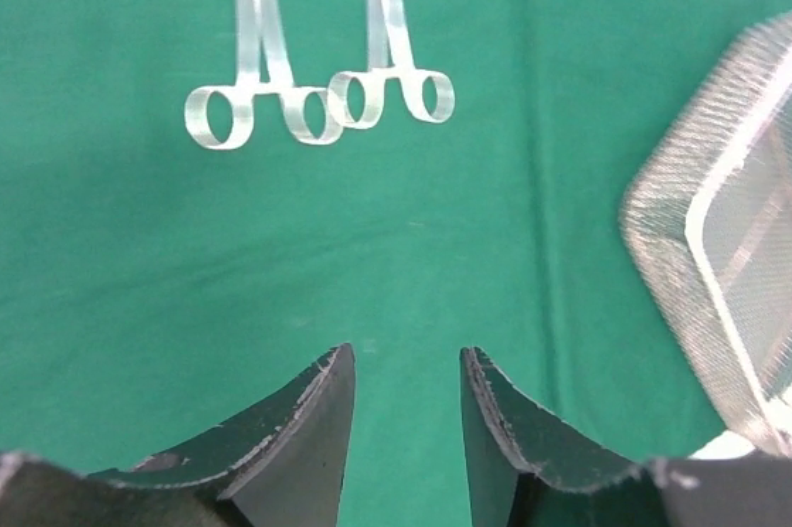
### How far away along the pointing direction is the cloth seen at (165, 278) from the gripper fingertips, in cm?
8.2cm

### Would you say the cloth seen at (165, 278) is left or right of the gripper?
left

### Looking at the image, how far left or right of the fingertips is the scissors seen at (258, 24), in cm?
7.6cm left

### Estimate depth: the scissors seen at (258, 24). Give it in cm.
25.6cm

